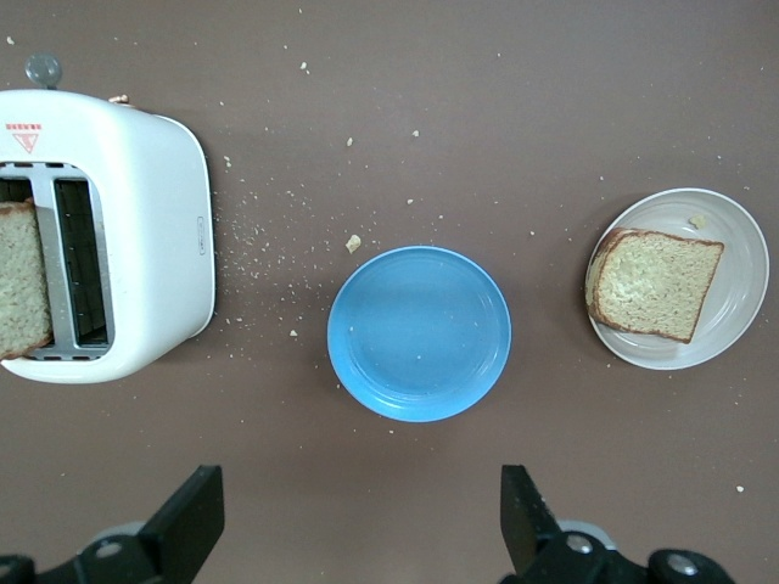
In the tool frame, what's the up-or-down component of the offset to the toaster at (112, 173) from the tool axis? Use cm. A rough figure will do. Up by 14 cm
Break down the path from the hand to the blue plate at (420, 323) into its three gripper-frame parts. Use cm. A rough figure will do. Right by 4 cm, up by 0 cm, forward by 36 cm
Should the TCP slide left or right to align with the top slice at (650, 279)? Right
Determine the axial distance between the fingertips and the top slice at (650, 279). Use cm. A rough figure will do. 33 cm
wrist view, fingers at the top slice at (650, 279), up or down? Up
